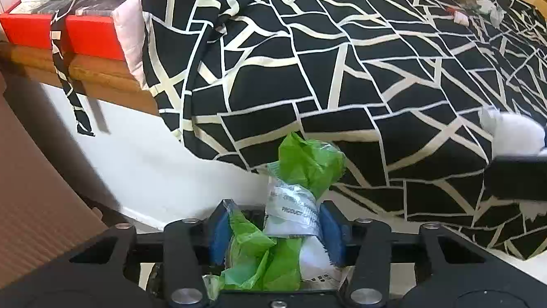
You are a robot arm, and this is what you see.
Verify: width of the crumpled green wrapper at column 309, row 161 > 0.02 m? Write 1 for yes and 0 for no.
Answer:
1
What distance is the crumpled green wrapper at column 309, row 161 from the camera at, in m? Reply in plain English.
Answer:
Approximately 0.161 m.
